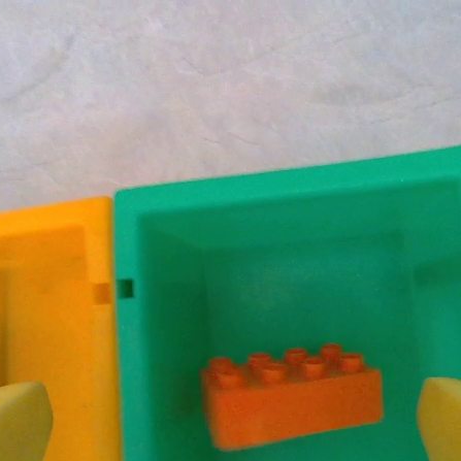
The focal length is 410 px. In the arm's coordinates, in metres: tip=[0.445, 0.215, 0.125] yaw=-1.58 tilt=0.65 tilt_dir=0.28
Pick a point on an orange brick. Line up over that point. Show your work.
Orange brick: pixel (262, 401)
Going straight down, the gripper lands at: (265, 370)
Error right in the picture ~ -0.001 m
Error up in the picture ~ -0.010 m
Picture right, in the arm's axes = (cos(yaw), sin(yaw)) = (cos(-1.58), sin(-1.58)) = (-0.009, -1.000)
Picture up, in the arm's axes = (-sin(yaw), cos(yaw)) = (1.000, -0.009)
Move = error right * picture right + error up * picture up = -0.001 * (-0.009, -1.000) + (-0.010) * (1.000, -0.009) = (-0.010, 0.001) m
New position = tip + move = (0.445, 0.215) + (-0.010, 0.001) = (0.435, 0.216) m
Length of the move = sqrt((-0.010)**2 + 0.001**2) = 0.010 m
Lined up before the move (within 0.02 m)? 0.010 < 0.02, so yes
